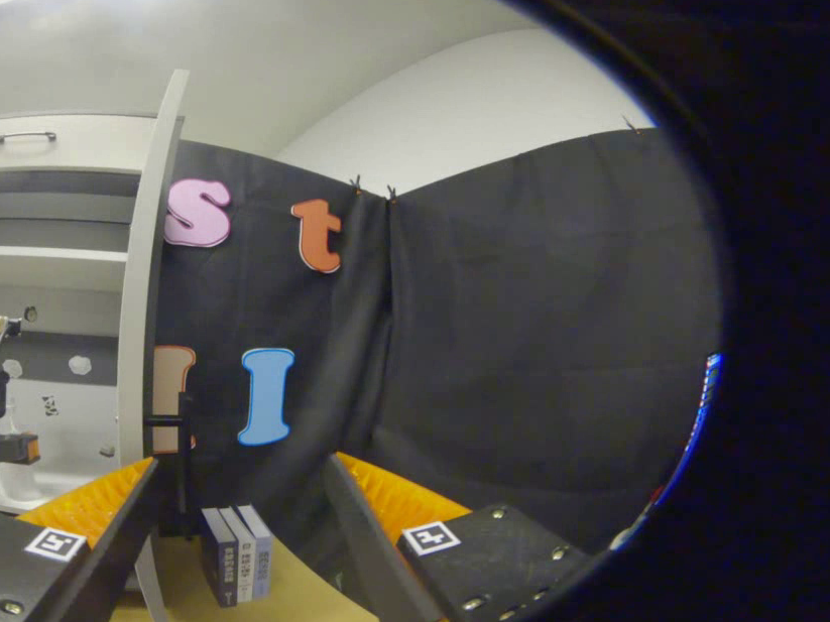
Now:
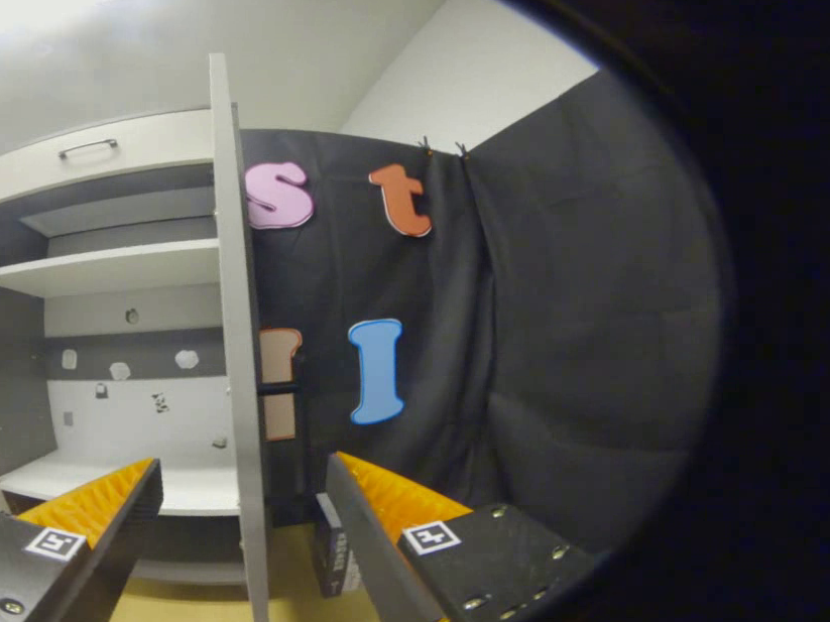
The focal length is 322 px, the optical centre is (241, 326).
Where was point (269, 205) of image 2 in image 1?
[187, 221]
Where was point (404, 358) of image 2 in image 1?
[294, 387]
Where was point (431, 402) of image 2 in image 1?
[316, 430]
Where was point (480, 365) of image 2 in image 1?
[368, 399]
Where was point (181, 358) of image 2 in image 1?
[74, 363]
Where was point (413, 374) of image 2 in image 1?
[301, 402]
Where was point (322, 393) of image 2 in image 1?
[209, 412]
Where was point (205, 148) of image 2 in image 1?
[137, 159]
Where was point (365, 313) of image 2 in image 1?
[261, 340]
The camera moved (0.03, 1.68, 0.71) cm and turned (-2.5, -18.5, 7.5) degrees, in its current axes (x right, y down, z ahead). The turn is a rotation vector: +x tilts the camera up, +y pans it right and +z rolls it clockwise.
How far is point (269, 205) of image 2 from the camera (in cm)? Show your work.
In image 1: (187, 221)
Lens distortion: too large to triangulate
Depth by eye: about 77.3 cm
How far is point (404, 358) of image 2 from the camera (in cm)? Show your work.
In image 1: (294, 387)
Lens distortion: too large to triangulate
Depth by eye: about 70.8 cm
